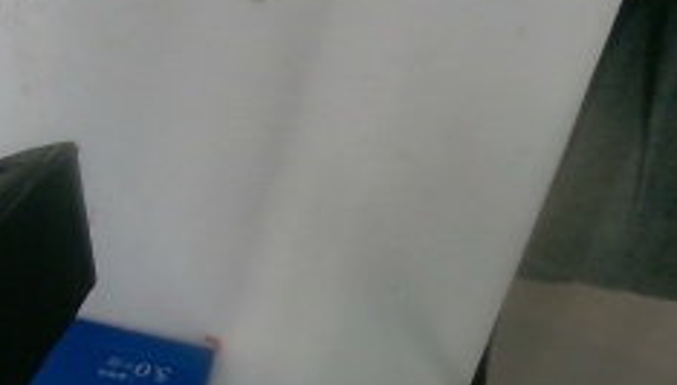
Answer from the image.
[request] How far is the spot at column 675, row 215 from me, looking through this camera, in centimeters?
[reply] Somewhere near 43.0 cm.
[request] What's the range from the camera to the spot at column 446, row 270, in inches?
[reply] 13.0 in from the camera.
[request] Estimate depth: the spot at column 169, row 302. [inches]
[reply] The camera is 13.2 in from the spot at column 169, row 302.
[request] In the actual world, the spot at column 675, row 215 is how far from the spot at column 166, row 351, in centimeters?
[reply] roughly 34.1 cm
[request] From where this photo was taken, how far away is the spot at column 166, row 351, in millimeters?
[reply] Approximately 334 mm.
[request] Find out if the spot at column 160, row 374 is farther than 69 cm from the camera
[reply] No.
